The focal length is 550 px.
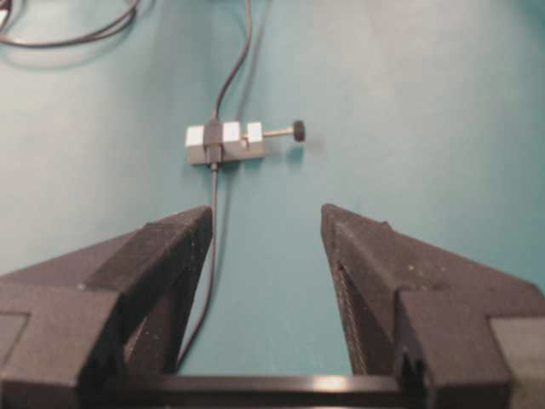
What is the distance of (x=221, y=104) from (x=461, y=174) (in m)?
0.23

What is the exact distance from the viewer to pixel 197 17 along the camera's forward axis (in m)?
0.66

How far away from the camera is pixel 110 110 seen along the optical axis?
0.53m

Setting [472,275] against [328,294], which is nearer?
[472,275]

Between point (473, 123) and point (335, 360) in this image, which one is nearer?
point (335, 360)

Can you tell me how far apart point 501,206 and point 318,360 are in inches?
6.86

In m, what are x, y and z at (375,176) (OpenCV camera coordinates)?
(0.081, -0.027, 0.424)

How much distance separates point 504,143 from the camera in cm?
43.3

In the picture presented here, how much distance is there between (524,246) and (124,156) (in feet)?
1.06

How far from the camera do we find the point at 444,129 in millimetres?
456

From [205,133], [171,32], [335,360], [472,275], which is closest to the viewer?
[472,275]

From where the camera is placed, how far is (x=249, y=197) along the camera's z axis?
16.69 inches

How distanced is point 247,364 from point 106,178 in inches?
8.59

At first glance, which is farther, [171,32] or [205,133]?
[171,32]

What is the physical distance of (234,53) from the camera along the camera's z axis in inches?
23.02

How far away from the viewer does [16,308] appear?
77 mm

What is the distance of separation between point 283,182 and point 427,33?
10.38 inches

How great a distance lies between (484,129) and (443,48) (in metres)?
0.14

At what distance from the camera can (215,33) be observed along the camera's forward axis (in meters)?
0.62

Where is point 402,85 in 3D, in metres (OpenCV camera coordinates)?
(0.123, -0.116, 0.510)

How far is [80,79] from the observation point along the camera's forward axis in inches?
23.01

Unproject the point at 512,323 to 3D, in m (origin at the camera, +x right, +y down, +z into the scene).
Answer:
(0.033, 0.015, 0.075)

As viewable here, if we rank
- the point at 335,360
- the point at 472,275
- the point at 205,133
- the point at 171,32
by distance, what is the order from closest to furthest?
the point at 472,275, the point at 335,360, the point at 205,133, the point at 171,32
